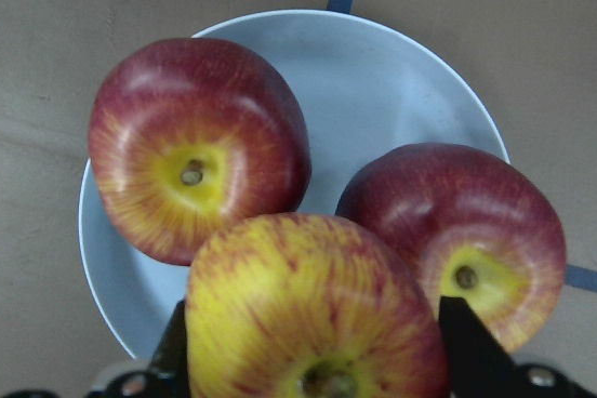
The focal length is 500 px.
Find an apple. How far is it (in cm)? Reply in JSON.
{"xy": [199, 141], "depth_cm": 15.0}
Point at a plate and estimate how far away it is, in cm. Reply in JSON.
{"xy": [374, 94], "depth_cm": 21.0}
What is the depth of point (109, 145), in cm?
15.3
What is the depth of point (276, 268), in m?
0.113
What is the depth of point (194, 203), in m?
0.153
